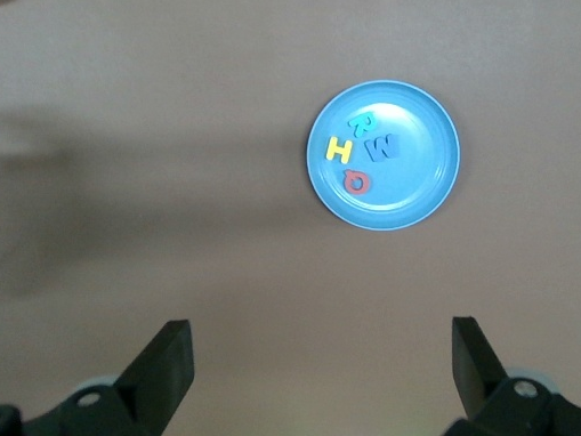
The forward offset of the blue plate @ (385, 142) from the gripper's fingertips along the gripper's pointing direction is 43 centimetres.
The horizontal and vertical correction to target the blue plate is 6 centimetres right and 4 centimetres up.
